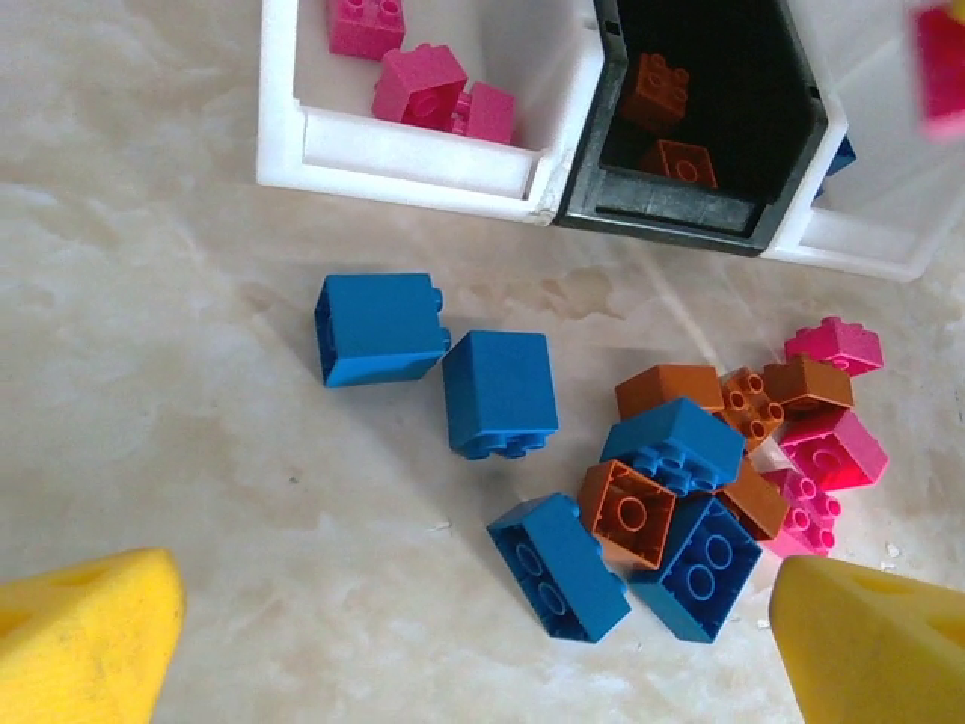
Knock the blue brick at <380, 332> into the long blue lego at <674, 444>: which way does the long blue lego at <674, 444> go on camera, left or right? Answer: right
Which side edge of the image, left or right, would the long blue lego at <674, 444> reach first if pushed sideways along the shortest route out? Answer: right
